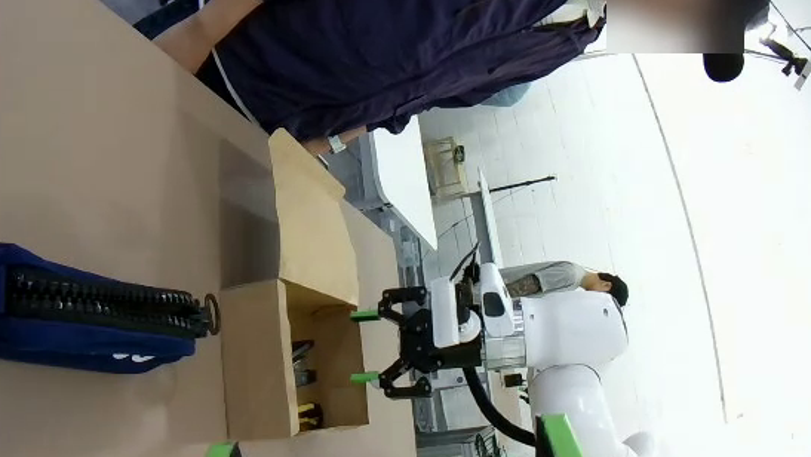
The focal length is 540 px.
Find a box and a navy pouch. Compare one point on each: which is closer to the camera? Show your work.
Box: at (277, 301), depth ≈ 59.5 cm
Navy pouch: at (43, 312), depth ≈ 29.7 cm
Comparison: 29.7 < 59.5
Closer to the camera: navy pouch
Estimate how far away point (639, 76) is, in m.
4.256
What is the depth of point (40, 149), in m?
0.389
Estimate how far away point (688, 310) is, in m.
3.832
